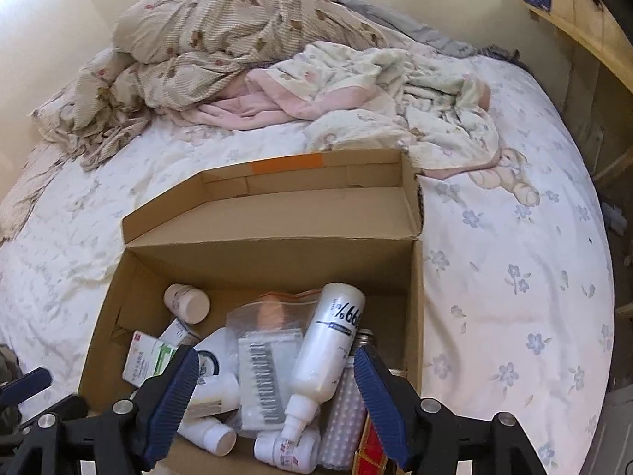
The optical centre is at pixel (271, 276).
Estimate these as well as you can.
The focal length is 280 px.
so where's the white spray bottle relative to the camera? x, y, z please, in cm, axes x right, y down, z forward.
(3.9, 5.8, 20.7)
